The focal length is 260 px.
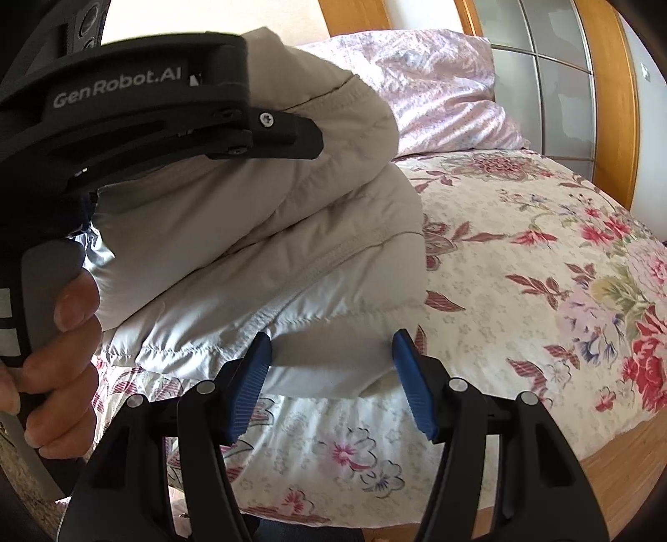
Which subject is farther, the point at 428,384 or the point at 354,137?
the point at 354,137

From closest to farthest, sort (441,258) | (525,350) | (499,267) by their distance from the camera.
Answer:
(525,350)
(499,267)
(441,258)

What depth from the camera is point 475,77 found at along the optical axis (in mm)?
384

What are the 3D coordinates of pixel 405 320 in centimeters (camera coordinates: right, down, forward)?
(3.5, 2.4, 11.8)

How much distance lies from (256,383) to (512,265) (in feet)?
0.64

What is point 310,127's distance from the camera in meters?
0.08

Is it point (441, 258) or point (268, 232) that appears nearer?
point (268, 232)

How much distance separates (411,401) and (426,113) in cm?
47.7

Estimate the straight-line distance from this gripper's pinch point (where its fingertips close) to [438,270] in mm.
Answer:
105

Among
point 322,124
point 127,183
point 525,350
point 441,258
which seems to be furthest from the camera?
point 441,258

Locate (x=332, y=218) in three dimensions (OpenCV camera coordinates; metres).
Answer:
(0.000, -0.026, 0.125)

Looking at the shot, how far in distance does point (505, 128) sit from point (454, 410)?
21.61 inches

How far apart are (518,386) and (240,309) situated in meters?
0.15

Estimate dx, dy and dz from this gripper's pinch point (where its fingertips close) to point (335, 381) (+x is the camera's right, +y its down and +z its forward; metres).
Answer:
(0.000, 0.018, -0.011)

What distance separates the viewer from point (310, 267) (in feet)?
0.39

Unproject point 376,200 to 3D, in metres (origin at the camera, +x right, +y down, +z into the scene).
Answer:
(0.023, -0.037, 0.128)

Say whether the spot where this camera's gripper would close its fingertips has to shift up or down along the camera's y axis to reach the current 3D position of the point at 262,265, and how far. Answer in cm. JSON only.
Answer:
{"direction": "up", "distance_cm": 3.9}

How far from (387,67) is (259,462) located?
57.8cm

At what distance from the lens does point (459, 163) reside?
1.208ft

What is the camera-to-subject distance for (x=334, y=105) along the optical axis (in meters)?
0.09

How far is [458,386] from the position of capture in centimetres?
7.1

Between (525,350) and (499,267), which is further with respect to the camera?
(499,267)

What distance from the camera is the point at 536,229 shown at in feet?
0.63

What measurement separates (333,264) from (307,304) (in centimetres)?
2.2

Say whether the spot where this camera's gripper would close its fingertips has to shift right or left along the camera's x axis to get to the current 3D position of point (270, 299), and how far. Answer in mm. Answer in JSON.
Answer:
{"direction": "left", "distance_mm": 30}

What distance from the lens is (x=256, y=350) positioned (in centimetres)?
10.0

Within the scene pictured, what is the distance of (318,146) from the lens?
9.1cm
